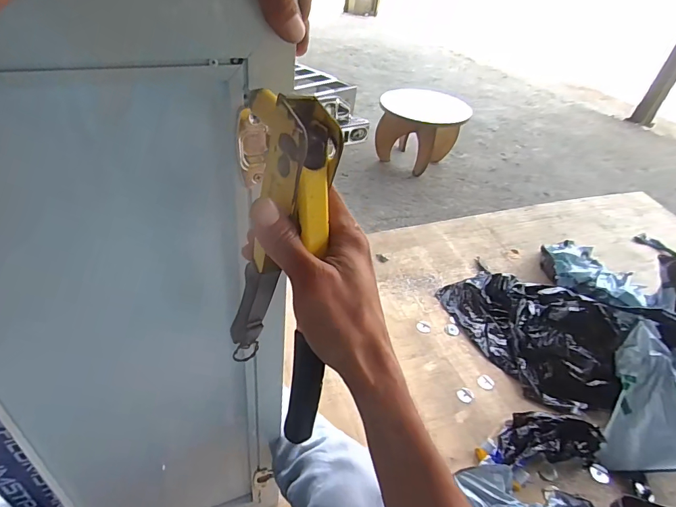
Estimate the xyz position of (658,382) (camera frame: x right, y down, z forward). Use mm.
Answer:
(648, 263, 882)

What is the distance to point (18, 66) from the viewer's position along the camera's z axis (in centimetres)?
20.3

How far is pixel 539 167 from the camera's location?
1.921 m

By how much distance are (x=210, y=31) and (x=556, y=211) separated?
1.595 m

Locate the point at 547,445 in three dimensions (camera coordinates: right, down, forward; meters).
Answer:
(0.406, 0.377, 0.827)

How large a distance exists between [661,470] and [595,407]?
14.4 centimetres

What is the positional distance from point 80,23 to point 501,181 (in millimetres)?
1813

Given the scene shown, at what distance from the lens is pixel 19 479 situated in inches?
15.96

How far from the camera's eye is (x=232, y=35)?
24.9cm

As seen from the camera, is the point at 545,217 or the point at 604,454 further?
the point at 545,217

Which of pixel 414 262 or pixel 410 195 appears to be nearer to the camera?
pixel 414 262

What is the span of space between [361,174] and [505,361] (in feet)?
3.144

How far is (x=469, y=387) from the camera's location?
3.168 feet

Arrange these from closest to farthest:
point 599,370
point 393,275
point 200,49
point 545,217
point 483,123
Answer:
point 200,49 < point 599,370 < point 393,275 < point 545,217 < point 483,123

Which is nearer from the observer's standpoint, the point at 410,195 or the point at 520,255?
the point at 520,255

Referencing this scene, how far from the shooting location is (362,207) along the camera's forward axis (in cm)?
149.9

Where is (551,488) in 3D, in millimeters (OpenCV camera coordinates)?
(399, 442, 795)

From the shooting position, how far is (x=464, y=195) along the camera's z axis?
1.644 meters

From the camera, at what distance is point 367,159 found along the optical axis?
1.794m

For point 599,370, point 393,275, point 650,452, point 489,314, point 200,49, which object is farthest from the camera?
point 393,275

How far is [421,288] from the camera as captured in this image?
1.206 m

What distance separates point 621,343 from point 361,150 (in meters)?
1.245

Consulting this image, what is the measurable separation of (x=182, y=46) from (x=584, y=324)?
3.582 ft
